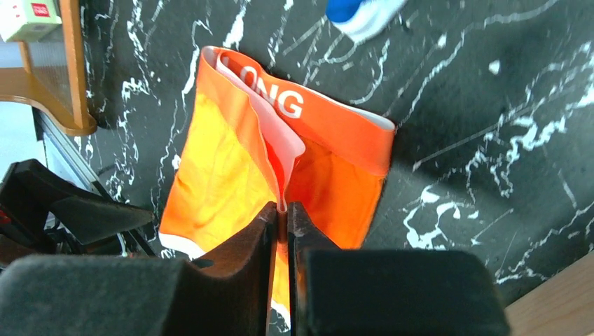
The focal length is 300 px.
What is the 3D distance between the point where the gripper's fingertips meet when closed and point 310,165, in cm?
5.6

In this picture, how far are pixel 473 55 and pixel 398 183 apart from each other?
0.078 m

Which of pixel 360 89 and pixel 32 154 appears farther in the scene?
pixel 32 154

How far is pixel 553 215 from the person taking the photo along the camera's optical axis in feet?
0.463

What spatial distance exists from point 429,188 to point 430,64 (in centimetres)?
6.8

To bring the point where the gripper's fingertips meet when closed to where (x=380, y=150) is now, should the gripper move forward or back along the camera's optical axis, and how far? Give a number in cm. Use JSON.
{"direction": "forward", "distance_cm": 2.6}

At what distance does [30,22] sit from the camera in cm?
32.1

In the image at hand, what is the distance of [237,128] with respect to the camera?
0.727ft

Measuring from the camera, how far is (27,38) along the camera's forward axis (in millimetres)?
376

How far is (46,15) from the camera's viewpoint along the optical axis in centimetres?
32.5

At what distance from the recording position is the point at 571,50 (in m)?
0.121

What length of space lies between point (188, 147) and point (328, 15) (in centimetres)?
18.3

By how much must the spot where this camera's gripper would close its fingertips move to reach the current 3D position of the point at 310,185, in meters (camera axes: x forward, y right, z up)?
(0.051, 0.016, 0.008)

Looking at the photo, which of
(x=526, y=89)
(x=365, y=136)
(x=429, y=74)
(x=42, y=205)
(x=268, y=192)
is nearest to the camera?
(x=526, y=89)

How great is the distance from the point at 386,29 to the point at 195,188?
0.220 meters

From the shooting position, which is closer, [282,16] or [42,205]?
[282,16]

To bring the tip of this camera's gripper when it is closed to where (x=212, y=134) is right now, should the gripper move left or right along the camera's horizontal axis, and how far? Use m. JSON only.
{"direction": "left", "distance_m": 0.065}

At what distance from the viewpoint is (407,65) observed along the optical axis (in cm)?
16.0

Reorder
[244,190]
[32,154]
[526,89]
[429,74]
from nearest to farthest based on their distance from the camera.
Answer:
[526,89], [429,74], [244,190], [32,154]

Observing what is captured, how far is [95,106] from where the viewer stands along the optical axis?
41.0cm

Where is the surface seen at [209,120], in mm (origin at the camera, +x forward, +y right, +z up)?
(256, -74, 43)

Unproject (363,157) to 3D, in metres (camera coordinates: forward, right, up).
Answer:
(0.182, 0.040, 0.008)

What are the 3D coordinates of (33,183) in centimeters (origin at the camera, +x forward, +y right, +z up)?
(26.6, -23.4, -1.1)

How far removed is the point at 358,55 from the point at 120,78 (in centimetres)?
29.5

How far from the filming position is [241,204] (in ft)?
0.864

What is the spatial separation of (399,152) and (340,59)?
0.066 metres

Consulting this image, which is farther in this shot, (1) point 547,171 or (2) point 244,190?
(2) point 244,190
